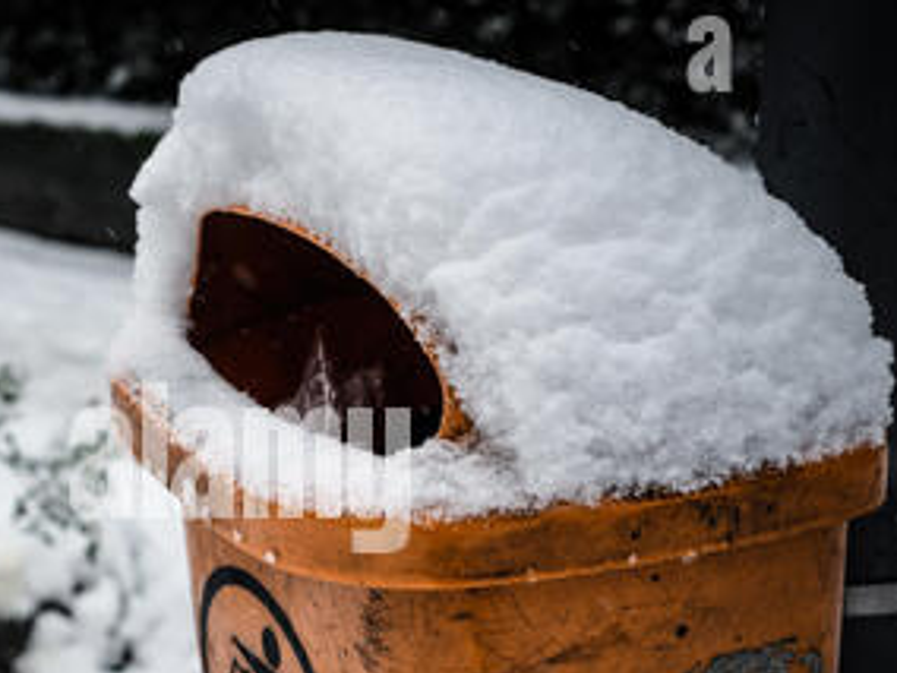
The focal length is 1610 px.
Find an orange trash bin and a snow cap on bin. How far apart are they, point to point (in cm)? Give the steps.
Orange trash bin: at (500, 671), depth ≈ 88.3 cm
Snow cap on bin: at (500, 285), depth ≈ 85.9 cm
Offset across the image ≈ 20.9 cm
Depth offset = 88.3 - 85.9 = 2.4 cm
Total distance = √(offset across the image² + depth offset²) = √(20.9² + 2.4²) = 21.0 cm
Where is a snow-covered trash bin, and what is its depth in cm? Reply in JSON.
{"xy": [500, 503], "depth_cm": 83.6}
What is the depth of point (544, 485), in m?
0.835
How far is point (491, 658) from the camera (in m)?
0.882
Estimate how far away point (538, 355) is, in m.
0.846
